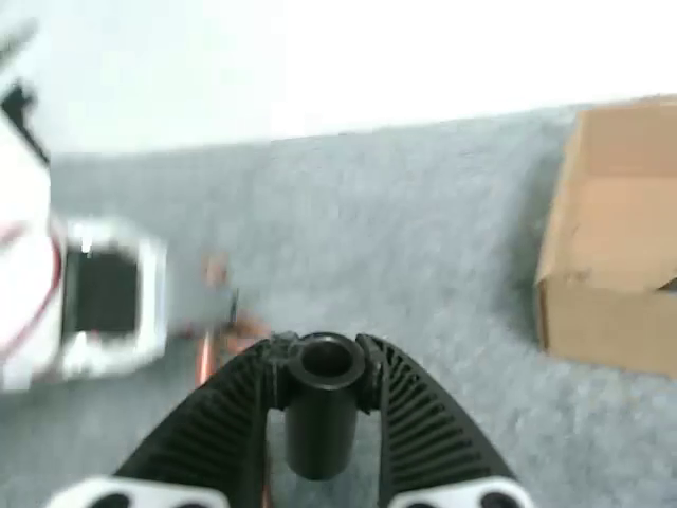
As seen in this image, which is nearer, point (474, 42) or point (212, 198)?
point (474, 42)

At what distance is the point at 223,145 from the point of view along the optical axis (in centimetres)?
57.2

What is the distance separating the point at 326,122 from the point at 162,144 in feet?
0.79

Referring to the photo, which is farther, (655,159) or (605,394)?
(655,159)

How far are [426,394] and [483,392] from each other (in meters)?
0.13

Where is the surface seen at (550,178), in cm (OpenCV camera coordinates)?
(13.7, -5.2, 33.0)

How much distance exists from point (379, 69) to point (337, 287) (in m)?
0.24

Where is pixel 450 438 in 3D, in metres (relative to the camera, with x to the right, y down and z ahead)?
(0.018, 0.033, 0.086)

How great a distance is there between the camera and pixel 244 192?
458 mm

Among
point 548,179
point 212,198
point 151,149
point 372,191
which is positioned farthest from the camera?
point 151,149

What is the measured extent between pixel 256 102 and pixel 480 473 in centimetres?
49.8

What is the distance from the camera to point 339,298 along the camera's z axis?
293 mm

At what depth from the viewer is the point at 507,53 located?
40.0 centimetres

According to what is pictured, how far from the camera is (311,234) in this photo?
0.36 metres

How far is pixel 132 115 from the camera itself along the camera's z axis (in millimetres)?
595

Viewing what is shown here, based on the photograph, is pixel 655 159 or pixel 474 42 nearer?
pixel 655 159

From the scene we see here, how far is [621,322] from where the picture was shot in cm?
18.6

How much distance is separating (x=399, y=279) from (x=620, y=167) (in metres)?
0.16

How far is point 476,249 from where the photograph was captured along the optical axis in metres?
0.29

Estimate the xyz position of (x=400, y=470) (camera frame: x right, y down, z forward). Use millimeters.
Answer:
(8, 37, 81)

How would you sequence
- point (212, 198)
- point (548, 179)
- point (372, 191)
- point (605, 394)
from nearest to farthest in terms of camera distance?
point (605, 394) < point (548, 179) < point (372, 191) < point (212, 198)

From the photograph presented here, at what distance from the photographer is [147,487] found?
6.8cm

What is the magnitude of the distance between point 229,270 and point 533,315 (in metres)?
0.22
